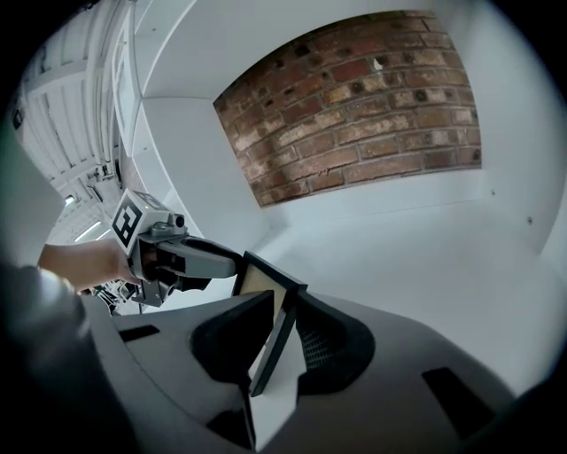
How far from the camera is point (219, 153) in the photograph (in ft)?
1.14

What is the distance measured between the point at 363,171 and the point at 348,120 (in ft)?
0.52

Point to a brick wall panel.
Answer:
[354, 106]

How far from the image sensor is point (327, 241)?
309mm

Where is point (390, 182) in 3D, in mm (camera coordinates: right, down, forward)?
(260, -108, 271)

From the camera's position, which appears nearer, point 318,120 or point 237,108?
point 318,120

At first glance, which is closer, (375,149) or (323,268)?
(323,268)

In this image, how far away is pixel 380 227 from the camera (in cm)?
27.0

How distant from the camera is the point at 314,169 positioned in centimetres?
41.8

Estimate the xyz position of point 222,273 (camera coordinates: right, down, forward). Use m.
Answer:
(-0.077, 0.059, 0.154)

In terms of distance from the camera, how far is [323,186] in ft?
1.43

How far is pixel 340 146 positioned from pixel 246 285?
424mm

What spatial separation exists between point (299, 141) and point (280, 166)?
11.1cm

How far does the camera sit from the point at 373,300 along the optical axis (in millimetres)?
155

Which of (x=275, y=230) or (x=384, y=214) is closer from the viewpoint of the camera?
(x=384, y=214)

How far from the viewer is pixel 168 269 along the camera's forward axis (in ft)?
0.44

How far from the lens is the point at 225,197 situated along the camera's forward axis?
35.7cm

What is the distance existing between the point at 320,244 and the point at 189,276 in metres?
0.27
